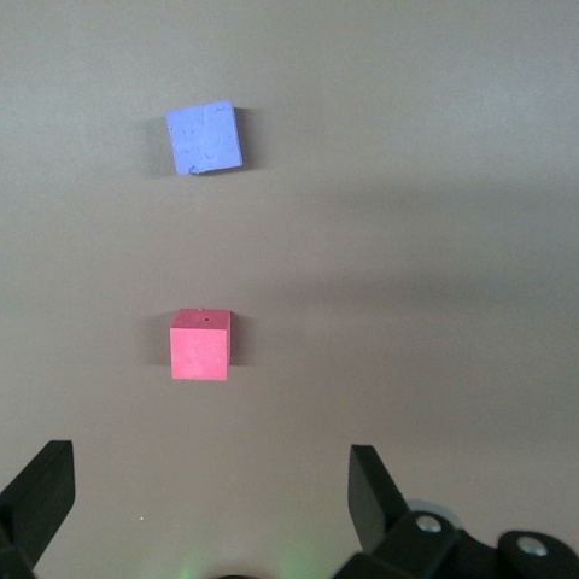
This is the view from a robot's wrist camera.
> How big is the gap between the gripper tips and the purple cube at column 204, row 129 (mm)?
approx. 346 mm
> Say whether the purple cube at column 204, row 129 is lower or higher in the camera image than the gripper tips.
higher
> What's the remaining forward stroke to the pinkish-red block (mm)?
approx. 328 mm
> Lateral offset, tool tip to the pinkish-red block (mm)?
35 mm left
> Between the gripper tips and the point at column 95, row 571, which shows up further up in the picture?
the gripper tips
